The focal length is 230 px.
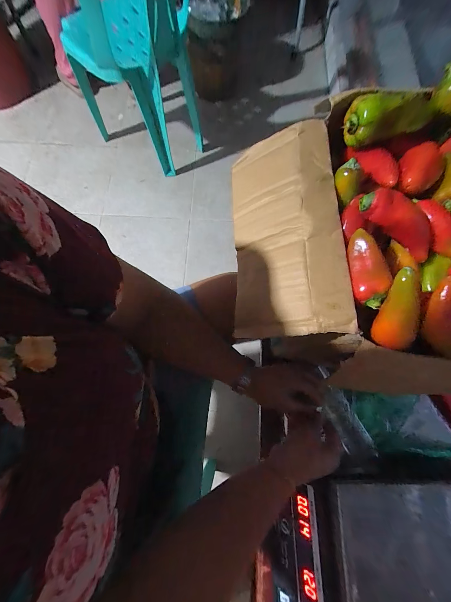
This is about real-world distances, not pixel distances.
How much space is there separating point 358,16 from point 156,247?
68.52 inches

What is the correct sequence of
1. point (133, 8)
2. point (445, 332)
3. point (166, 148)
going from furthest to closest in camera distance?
point (166, 148)
point (133, 8)
point (445, 332)

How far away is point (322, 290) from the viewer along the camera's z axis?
0.22m

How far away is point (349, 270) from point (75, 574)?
0.30m

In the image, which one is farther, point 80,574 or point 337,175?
point 337,175

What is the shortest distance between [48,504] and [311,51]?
7.601 ft

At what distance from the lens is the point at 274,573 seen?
380 millimetres

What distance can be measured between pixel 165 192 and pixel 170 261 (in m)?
0.36

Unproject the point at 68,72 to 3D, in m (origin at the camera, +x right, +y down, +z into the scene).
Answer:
(-0.757, -1.101, 1.131)

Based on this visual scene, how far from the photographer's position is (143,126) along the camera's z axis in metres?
1.11

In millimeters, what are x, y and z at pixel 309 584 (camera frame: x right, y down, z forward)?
(123, 416, 344)

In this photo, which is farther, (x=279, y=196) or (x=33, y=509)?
(x=279, y=196)

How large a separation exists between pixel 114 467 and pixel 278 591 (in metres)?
0.41

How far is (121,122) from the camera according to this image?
1.23m

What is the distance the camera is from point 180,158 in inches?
47.63

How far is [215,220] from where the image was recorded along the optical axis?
106.5cm

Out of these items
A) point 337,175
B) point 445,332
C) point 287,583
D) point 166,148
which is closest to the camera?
point 445,332

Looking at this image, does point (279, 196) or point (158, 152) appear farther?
point (158, 152)

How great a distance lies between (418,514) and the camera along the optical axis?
33.2cm

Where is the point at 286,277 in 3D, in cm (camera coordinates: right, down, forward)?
(6.2, -2.4, 24.1)

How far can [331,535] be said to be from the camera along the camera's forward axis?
0.34 m

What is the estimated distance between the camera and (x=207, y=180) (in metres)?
1.11

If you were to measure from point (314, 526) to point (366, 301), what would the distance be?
0.37 meters
